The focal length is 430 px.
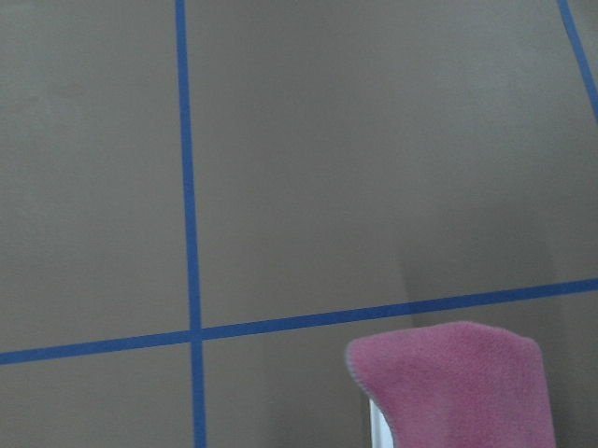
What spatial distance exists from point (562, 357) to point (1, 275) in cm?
49.6

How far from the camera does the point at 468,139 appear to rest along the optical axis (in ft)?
1.37

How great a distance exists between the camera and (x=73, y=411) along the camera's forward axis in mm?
360

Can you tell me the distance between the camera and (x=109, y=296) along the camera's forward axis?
1.261 feet

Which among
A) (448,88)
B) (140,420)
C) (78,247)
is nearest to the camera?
(140,420)

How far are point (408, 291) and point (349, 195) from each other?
0.10m

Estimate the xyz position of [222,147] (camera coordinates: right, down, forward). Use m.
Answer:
(-0.074, -0.076, 0.418)

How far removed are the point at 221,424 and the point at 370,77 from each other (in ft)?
1.14

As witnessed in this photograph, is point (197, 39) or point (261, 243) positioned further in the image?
point (197, 39)

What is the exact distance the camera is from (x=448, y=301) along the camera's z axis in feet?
1.24

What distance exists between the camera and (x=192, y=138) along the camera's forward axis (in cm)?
42.2

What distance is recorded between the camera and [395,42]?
1.462 ft

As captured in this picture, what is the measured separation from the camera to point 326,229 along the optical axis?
39.7cm

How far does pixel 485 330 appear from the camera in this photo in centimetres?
26.5

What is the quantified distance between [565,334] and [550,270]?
0.06 meters

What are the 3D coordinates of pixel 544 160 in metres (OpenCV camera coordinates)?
(0.231, -0.063, 0.410)

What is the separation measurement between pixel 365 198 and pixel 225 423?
229 millimetres

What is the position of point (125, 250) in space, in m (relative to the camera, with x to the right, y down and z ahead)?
(-0.158, 0.022, 0.395)

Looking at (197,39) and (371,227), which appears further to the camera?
(197,39)

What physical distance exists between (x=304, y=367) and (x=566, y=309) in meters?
0.23

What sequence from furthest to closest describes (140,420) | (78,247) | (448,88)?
(448,88), (78,247), (140,420)

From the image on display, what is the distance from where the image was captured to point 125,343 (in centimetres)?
37.4

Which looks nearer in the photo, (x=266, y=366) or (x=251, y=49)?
(x=266, y=366)
